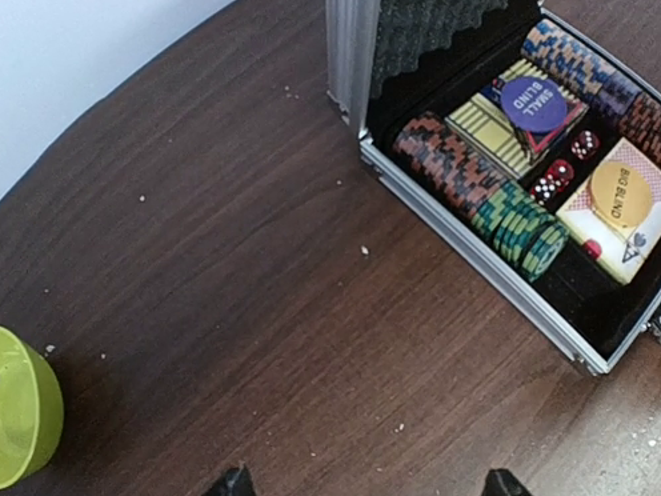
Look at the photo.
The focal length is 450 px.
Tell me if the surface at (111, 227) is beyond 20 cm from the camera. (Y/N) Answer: Y
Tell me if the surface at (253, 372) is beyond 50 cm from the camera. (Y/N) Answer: N
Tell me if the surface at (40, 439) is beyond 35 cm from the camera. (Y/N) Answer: N
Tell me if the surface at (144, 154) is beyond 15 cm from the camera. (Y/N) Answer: Y
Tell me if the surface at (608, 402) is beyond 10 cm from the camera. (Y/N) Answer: Y
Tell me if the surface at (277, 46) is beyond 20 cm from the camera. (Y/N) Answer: Y
